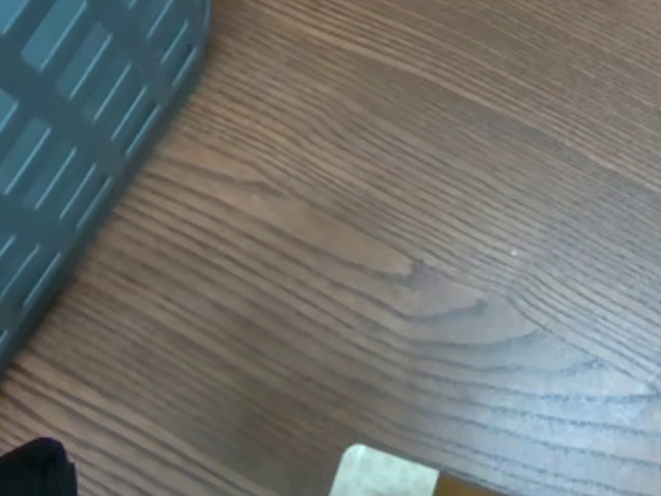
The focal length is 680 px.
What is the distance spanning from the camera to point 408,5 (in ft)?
1.160

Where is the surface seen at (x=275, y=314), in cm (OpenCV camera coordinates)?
(-2.5, 3.1, 32.8)

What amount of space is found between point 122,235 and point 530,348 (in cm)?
20.2

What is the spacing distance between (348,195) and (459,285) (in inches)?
2.75

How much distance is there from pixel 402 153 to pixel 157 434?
17.4 centimetres

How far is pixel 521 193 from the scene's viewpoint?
329mm

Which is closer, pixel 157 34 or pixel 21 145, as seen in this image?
pixel 21 145

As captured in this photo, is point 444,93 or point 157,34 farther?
point 444,93

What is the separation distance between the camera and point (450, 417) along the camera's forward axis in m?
0.312

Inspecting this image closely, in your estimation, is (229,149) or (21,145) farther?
(229,149)

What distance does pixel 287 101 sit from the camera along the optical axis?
0.348 metres

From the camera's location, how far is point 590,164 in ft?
1.081

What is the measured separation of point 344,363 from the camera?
32.1 centimetres

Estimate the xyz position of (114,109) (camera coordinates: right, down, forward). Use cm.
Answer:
(-8.3, -5.4, 27.8)

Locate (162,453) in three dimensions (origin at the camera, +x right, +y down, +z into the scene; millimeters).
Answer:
(-74, 92, 319)

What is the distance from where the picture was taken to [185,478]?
31.6 cm

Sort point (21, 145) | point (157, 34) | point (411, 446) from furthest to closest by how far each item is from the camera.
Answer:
point (411, 446) > point (157, 34) > point (21, 145)

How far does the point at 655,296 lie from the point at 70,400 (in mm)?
279

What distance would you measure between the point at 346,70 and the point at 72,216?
0.149 metres

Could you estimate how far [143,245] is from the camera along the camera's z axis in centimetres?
33.9

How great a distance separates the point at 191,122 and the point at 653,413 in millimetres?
265

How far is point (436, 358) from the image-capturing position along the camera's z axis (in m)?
0.317

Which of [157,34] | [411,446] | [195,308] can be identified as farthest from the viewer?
[195,308]
